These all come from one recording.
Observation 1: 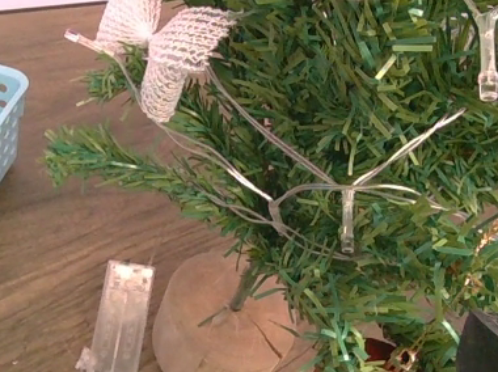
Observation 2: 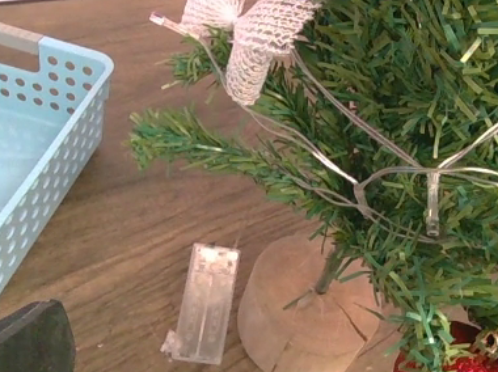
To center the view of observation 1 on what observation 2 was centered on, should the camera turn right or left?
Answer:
left
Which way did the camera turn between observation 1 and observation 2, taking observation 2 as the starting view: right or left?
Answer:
right
